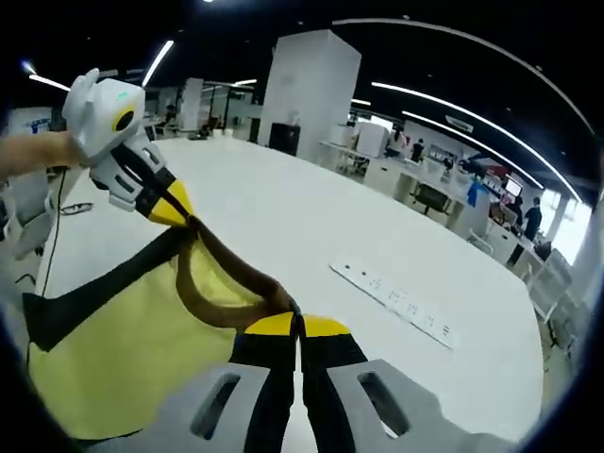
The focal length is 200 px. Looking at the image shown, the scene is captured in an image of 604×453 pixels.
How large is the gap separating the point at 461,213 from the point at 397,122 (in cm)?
482.9

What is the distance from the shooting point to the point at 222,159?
843 mm

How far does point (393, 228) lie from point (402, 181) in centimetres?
182.9

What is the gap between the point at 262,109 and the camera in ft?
9.37

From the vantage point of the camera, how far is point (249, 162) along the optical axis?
84.5 centimetres

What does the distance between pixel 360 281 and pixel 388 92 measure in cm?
599.7

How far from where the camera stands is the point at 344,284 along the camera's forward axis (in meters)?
0.32

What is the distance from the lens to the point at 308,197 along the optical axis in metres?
0.61

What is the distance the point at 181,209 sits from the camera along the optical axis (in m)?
0.19

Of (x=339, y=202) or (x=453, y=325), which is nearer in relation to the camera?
(x=453, y=325)

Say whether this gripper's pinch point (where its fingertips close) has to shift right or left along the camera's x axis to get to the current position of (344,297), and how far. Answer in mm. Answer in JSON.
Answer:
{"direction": "right", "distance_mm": 60}

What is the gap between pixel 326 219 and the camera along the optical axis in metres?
0.51

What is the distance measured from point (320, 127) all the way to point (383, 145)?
3.350 ft

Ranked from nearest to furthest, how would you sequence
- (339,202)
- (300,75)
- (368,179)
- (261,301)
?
1. (261,301)
2. (339,202)
3. (368,179)
4. (300,75)

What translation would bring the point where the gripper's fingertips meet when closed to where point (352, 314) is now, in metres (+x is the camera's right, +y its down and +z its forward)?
(0.066, 0.073, 0.138)

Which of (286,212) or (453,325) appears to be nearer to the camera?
(453,325)

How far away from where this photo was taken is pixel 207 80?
421.8 centimetres

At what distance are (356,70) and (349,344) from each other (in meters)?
3.74

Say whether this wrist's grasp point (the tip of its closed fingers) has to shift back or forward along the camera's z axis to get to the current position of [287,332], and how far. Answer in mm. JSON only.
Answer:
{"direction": "back", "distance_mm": 43}

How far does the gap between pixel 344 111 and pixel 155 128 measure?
4322 millimetres

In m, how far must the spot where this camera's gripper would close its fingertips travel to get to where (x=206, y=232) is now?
0.13

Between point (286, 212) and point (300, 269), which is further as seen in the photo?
point (286, 212)

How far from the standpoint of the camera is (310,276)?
1.056 ft

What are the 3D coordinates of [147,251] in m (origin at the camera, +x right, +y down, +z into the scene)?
(-0.206, 0.033, 0.213)

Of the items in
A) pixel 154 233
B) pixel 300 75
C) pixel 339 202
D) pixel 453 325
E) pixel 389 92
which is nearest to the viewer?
pixel 453 325

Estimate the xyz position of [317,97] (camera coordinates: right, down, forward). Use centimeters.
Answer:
(25.4, -181.5, 237.7)

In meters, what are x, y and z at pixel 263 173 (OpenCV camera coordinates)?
(-0.138, -0.208, 0.748)
